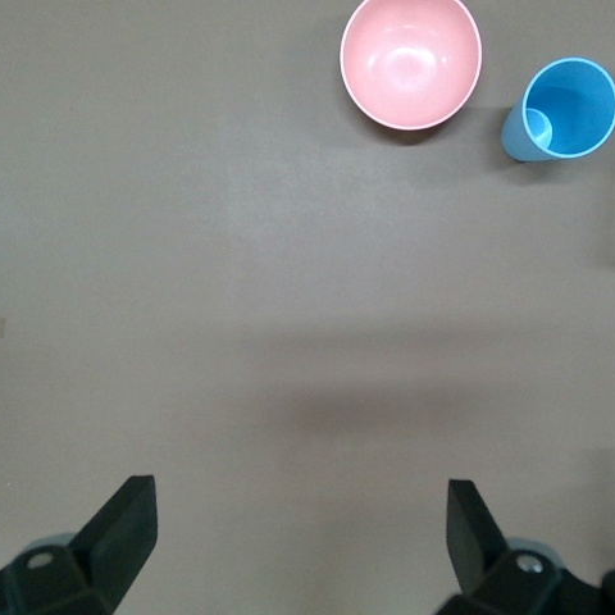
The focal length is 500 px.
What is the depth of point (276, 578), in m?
0.599
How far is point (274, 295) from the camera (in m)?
0.555
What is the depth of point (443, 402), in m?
0.567
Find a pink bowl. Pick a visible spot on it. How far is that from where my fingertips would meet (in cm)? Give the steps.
Where the fingertips would meet: pixel (306, 490), depth ≈ 16.4 cm
Pink bowl: pixel (410, 60), depth ≈ 50.7 cm
Ahead = object depth - fingertip depth = 50.7 - 16.4 = 34.3 cm
Right of the fingertips ≈ 8.4 cm
Down from the fingertips ≈ -31.5 cm
Straight-line distance = sqrt(ahead^2 + right^2 + down^2) = sqrt(34.3^2 + 8.4^2 + (-31.5)^2) = 47.3 cm
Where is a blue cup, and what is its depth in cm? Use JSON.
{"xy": [561, 110], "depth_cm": 49.7}
